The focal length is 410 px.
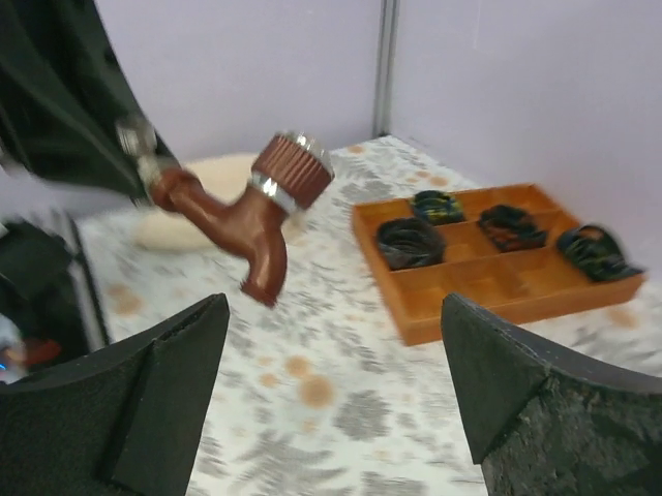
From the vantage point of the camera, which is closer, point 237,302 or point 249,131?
point 237,302

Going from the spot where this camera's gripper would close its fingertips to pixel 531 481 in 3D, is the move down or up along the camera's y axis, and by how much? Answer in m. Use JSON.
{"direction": "down", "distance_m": 0.028}

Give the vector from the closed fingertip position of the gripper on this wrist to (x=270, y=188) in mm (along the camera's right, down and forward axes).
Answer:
(-30, -49, 43)

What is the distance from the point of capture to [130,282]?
58.5cm

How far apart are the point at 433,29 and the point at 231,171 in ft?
1.611

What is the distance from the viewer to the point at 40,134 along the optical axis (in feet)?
0.759

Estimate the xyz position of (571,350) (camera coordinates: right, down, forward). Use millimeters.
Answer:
(54, 22, 91)

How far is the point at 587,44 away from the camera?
0.585 metres

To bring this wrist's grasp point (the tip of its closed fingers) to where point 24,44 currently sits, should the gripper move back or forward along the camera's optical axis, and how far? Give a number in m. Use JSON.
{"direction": "forward", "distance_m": 0.057}

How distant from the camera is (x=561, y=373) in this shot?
0.246 ft

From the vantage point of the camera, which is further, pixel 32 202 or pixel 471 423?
pixel 32 202

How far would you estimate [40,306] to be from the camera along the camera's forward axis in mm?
456

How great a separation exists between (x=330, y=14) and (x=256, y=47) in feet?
0.563

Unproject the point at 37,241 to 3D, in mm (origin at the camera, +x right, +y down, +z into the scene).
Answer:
(-323, -12, 436)

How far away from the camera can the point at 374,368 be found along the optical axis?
479 millimetres

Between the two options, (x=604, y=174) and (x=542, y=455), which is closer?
(x=542, y=455)

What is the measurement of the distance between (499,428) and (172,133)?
2.619 feet

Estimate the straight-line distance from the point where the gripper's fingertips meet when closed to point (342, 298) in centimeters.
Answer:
41.9

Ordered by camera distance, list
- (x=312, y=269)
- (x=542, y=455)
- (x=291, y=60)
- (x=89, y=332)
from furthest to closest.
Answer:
(x=291, y=60) → (x=312, y=269) → (x=89, y=332) → (x=542, y=455)

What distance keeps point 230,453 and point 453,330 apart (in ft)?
1.148

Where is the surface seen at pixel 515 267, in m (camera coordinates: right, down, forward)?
(0.258, 0.021, 0.575)

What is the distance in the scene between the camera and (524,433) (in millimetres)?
82

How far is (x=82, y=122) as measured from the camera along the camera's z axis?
0.216m

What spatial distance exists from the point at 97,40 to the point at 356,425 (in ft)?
1.295

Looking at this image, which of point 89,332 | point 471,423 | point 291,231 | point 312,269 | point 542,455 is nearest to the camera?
point 542,455

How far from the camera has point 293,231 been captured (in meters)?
0.662

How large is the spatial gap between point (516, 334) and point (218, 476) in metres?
0.376
